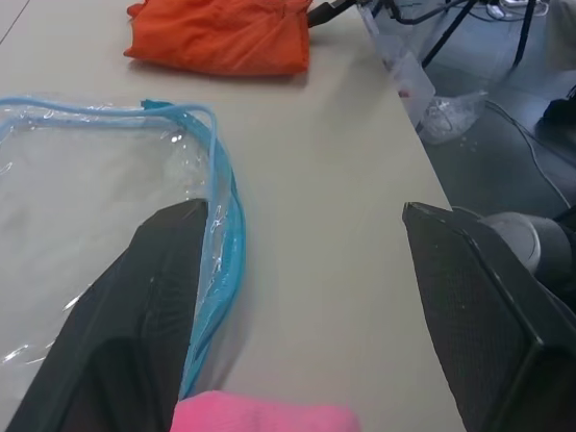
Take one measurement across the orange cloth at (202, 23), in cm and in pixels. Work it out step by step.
Real size ≈ 17.0 cm
Edge pixels: (132, 20), (308, 28)
Apparent size = √((308 - 132)² + (28 - 20)²) = 176 px
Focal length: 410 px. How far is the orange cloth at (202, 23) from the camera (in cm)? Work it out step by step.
Distance from the camera = focal length × real size / apparent size = 410 × 17.0 / 176 = 39.6 cm
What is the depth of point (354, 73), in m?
0.39
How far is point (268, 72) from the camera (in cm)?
38.0
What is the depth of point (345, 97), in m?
0.36
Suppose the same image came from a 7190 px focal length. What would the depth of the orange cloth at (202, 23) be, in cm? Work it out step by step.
Distance from the camera = focal length × real size / apparent size = 7190 × 17.0 / 176 = 694.5 cm
